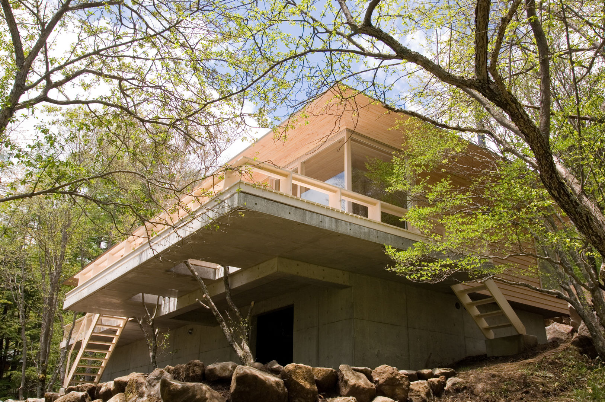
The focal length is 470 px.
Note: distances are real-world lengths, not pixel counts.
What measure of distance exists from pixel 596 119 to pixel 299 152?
653 centimetres

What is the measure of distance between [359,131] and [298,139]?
1436mm

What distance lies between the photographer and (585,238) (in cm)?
602

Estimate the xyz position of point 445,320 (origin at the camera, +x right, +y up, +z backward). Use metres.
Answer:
(3.46, -2.90, -11.30)

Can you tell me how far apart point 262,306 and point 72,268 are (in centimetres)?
1022

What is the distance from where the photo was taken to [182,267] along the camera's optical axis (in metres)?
10.4

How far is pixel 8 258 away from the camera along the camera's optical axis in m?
16.6

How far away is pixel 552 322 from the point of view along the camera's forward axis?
14.6 metres

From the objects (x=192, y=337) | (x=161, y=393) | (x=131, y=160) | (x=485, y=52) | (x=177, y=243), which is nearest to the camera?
(x=485, y=52)

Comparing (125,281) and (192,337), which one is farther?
(192,337)

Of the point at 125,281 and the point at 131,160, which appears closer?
the point at 131,160

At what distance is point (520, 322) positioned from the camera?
9.84 m

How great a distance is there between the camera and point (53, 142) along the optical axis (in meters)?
5.70

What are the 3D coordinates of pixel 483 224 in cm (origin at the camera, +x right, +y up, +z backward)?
(292, -38, -751)

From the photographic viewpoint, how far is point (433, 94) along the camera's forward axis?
8.89m

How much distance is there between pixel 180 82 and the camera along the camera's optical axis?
7.15 metres

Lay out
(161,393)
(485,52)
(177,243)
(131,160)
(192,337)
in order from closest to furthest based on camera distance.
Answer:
(485,52)
(161,393)
(131,160)
(177,243)
(192,337)

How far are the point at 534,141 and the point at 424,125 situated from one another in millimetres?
4721

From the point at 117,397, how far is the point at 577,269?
10218 millimetres

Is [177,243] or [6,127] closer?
[6,127]

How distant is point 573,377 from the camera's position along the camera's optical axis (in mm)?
7570

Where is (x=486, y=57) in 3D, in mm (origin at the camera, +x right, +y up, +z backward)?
(1877, 1464, -4738)

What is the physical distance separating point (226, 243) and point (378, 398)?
3781 millimetres
